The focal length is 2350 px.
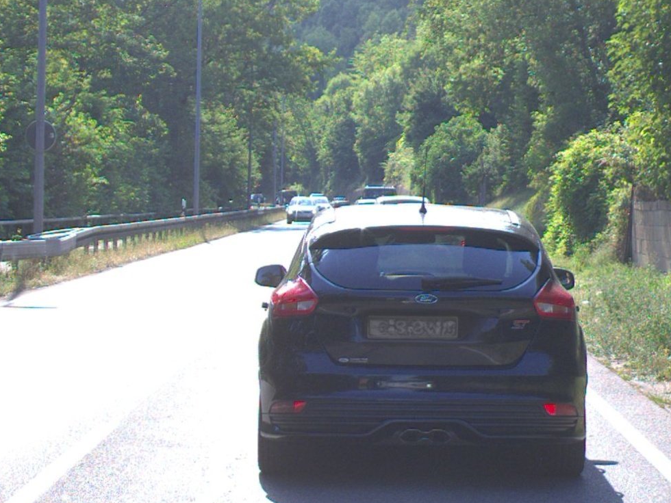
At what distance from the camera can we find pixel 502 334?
11.6 meters

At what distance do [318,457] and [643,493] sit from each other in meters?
1.71

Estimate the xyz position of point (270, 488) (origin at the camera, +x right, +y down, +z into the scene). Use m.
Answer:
(-0.34, 1.23, 12.26)

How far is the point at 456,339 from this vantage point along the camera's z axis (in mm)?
11985

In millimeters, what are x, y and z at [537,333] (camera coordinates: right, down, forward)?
(1021, 413, 11864)

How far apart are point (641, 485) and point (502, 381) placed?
1097mm

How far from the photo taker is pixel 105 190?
73.5 metres

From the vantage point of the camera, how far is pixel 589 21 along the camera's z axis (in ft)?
221

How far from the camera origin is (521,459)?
11974mm

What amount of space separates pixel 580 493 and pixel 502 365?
0.82 metres

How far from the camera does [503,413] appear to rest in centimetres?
1176

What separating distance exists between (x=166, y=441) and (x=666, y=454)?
3020mm

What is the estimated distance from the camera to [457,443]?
479 inches

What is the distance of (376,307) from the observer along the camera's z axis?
11902mm

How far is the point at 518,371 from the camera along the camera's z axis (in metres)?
11.9

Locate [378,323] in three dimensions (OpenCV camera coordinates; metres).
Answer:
(0.22, 0.36, 11.89)
